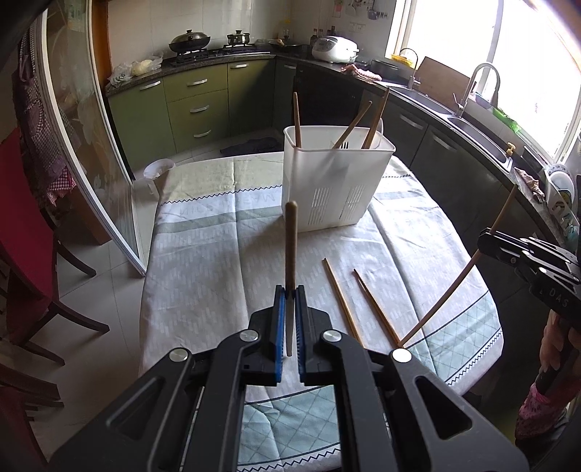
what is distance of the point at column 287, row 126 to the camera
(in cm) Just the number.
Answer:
164.1
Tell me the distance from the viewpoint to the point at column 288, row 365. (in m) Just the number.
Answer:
0.237
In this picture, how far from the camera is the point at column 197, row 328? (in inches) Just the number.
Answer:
9.9
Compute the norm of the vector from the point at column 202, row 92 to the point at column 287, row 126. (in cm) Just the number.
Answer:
73.0
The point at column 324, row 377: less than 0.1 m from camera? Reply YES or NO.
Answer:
YES
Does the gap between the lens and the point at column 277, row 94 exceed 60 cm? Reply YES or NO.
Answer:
YES
